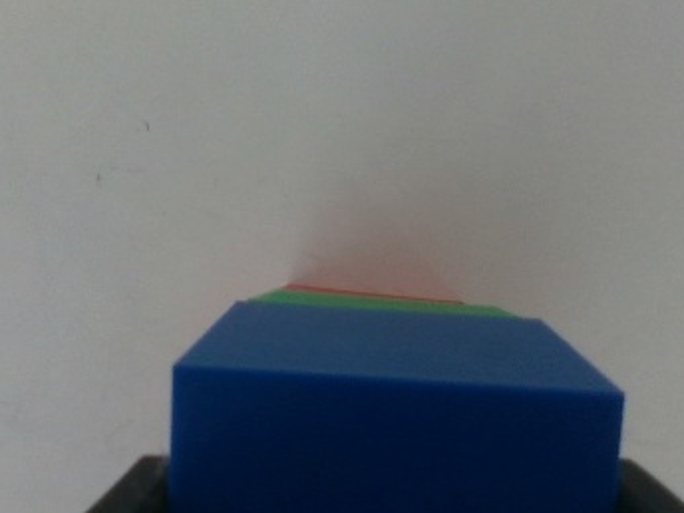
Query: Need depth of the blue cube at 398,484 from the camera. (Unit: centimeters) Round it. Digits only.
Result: 11
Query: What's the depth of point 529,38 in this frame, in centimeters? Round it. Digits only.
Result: 23
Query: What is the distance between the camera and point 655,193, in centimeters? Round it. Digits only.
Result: 23
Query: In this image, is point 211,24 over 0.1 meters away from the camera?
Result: yes
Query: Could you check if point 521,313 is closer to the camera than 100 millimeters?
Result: no
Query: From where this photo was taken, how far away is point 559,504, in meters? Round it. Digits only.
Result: 0.11
